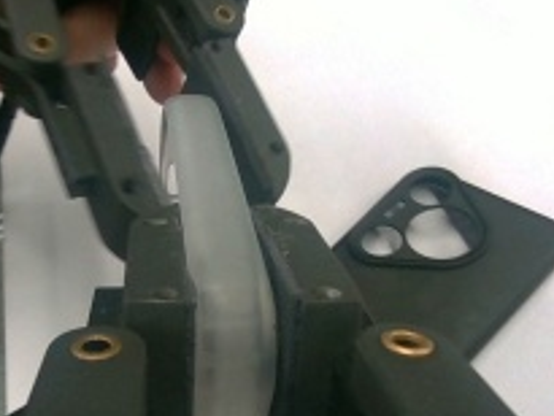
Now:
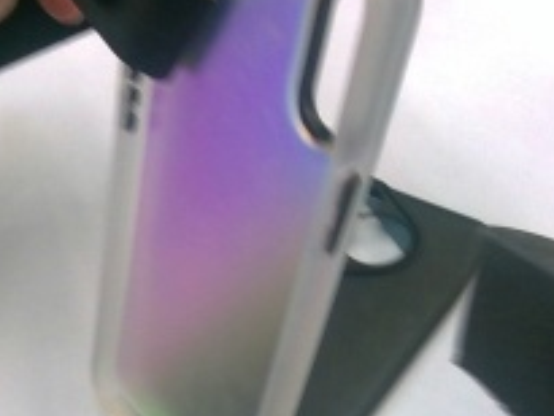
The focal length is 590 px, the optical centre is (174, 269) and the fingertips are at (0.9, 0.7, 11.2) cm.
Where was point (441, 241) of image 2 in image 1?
[512, 239]
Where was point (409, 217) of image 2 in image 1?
[478, 213]
